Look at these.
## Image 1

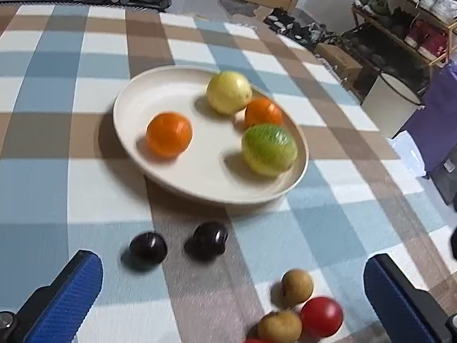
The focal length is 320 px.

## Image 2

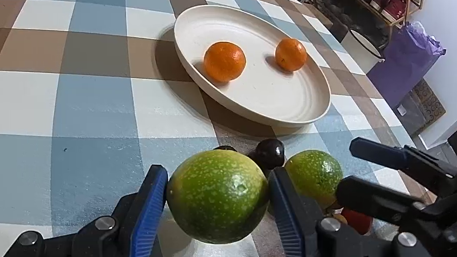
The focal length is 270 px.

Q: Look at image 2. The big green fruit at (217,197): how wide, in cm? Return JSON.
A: {"result_cm": 4.4}
